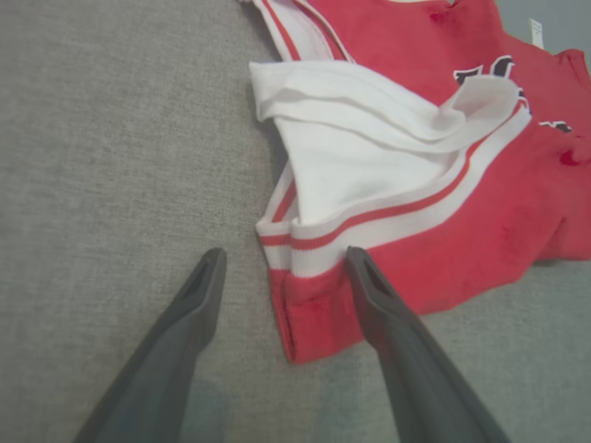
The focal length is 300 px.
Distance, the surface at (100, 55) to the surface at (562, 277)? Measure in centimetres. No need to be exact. ~25 cm.
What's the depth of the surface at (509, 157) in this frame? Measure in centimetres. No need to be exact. ~16 cm.
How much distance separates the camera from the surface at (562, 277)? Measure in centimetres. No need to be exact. ~17 cm.
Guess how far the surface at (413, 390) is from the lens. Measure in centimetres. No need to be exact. ~6 cm.
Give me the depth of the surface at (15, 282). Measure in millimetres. ~78 mm.
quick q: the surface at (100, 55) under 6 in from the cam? Yep.
